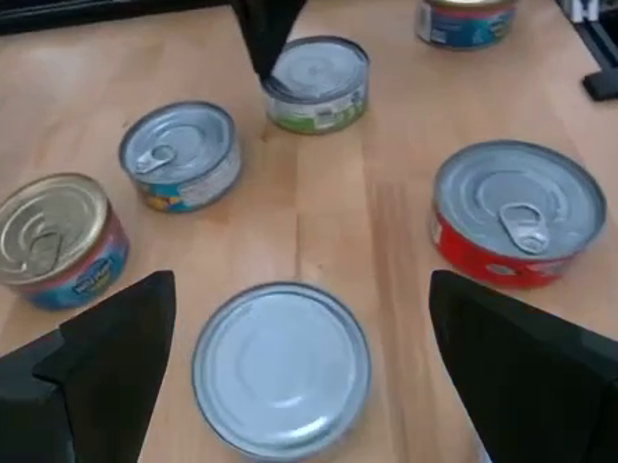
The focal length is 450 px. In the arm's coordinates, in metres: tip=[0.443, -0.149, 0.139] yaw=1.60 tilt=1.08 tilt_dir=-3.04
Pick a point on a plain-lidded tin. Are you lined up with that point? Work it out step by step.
Plain-lidded tin: at (281, 366)
Going straight down, the gripper lands at: (313, 431)
Gap right in the image ≈ -0.012 m
Gap up in the image ≈ 0.028 m
Image right, in the arm's axes = (cos(yaw), sin(yaw)) = (cos(1.60), sin(1.60)) = (-0.029, 1.000)
Image up, in the arm's axes = (-sin(yaw), cos(yaw)) = (-1.000, -0.029)
Move = gap right × image right + gap up × image up = -0.012 × (-0.029, 1.000) + 0.028 × (-1.000, -0.029) = (-0.028, -0.013) m
Goal = tip + move = (0.443, -0.149) + (-0.028, -0.013) = (0.415, -0.162) m
Length of the move = √((-0.028)² + (-0.013)²) = 0.031 m
Lined up (within 0.02 m)? 0.031 ≥ 0.02, so no
